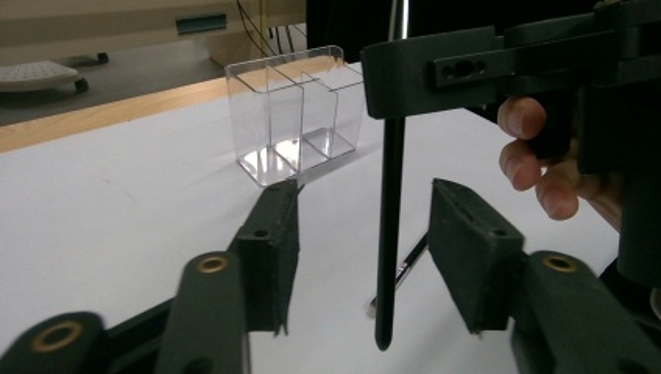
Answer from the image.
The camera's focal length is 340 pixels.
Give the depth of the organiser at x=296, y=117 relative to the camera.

Approx. 30.4 centimetres

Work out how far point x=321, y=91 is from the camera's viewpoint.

Approx. 30.4 centimetres

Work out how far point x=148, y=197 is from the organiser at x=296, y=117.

Approx. 15.3 centimetres

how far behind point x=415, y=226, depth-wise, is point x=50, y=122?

Approx. 10.2 centimetres

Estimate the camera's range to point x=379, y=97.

Approx. 10.8 centimetres

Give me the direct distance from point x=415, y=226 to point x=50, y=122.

Approx. 44.8 centimetres

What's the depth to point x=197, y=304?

Approx. 6.1 centimetres

